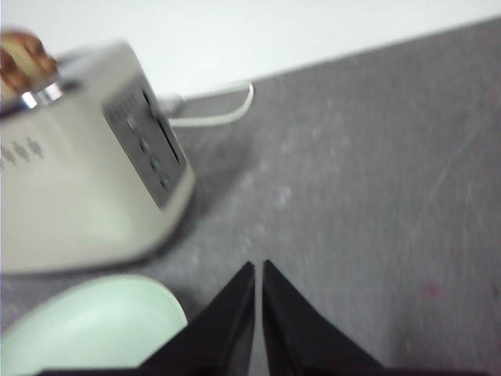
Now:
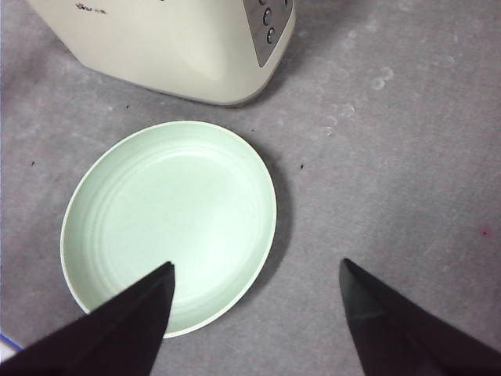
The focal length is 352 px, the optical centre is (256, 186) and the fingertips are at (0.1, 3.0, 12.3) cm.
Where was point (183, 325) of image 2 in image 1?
out of view
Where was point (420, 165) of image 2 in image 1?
[340, 251]
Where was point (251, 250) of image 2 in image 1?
out of view
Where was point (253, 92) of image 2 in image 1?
[158, 234]
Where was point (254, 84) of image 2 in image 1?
[157, 228]
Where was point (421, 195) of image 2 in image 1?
[351, 278]
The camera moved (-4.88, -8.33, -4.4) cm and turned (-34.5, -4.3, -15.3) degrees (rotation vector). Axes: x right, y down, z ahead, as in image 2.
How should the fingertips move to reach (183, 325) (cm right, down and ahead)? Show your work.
Same point in image 1: out of view, so can't triangulate
Depth ≈ 27.9 cm
Right of the camera = (x - centre x) · depth / focal length = (183 - 256) · 27.9 / 352 = -5.8 cm
Down from the camera = (y - centre y) · depth / focal length = (325 - 186) · 27.9 / 352 = 11.0 cm
Offset = (right, down, depth) - fingertips = (-5.8, 11.0, 27.9) - (0.1, 3.0, 12.3) = (-5.9, 8.0, 15.6) cm
Would the fingertips close on that exact spot? no
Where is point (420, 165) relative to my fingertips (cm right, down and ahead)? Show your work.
Same point in image 1: (340, 251)
Lens distortion: small
With the camera's turn undone = (340, 251) rotated by (34.5, 4.3, 15.3) degrees = (383, 58)
Shift in y = 58 - 165 = -107 px
Pixels from centre = 58 - 186 = -128 px
Depth = (focal length · move down - pixels from centre · move ahead) / shift = (352 · (-8.33) - (-128) · (-4.4)) / (-107) = (-2932.16 - 563.2) / (-107) = -3495.36 / (-107) = 32.7 cm
Right of the camera = (x - centre x) · depth / focal length = (420 - 256) · 32.7 / 352 = 15.2 cm
Down from the camera = (y - centre y) · depth / focal length = (165 - 186) · 32.7 / 352 = -2.0 cm
Offset = (right, down, depth) - fingertips = (15.2, -2.0, 32.7) - (0.1, 3.0, 12.3) = (15.1, -5.0, 20.4) cm
Would the fingertips close on that exact spot? no
